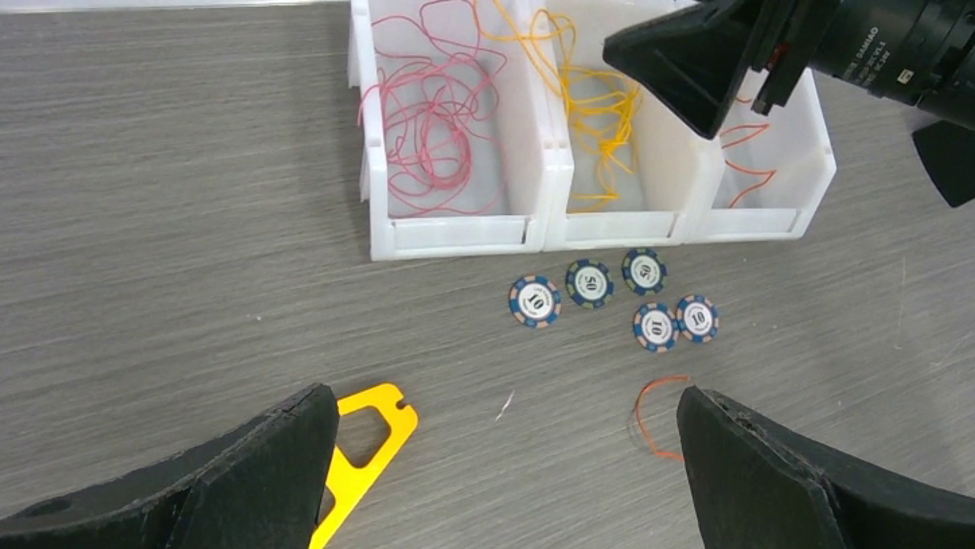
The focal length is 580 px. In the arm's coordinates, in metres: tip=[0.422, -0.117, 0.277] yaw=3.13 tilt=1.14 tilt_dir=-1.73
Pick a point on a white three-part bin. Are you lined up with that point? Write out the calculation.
White three-part bin: pixel (683, 187)
Spot straight below the gripper: (404, 441)
Gap right in the picture ≈ 0.194 m
Gap up in the picture ≈ 0.187 m
Picture right, in the arm's axes = (cos(yaw), sin(yaw)) = (cos(3.13), sin(3.13)) = (-1.000, 0.012)
Picture up, in the arm's axes = (-sin(yaw), cos(yaw)) = (-0.012, -1.000)
Move = gap right × picture right + gap up × picture up = 0.194 × (-1.000, 0.012) + 0.187 × (-0.012, -1.000) = (-0.196, -0.185) m
New position = tip + move = (0.422, -0.117) + (-0.196, -0.185) = (0.226, -0.302) m
Distance to move = √((-0.196)² + (-0.185)²) = 0.270 m
Lined up (within 0.02 m)? 0.270 ≥ 0.02, so no
